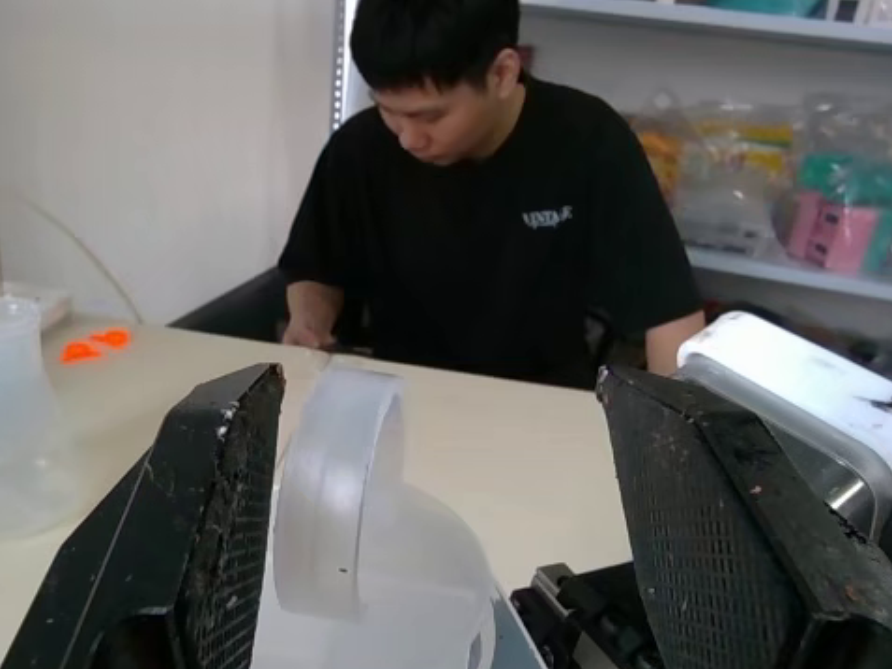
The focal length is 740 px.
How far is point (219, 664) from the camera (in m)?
0.069
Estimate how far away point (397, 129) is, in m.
0.869
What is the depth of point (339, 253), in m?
1.039
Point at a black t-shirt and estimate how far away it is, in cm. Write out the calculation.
Position in the image: (479, 262)
Endpoints: (306, 196), (683, 252)
Size in pixels = √((683 − 306)² + (252 − 196)²) = 381 px
Actual size ≈ 50.4 cm
Depth = focal length × actual size ÷ size in pixels = 740 × 50.4 ÷ 381 = 97.9 cm
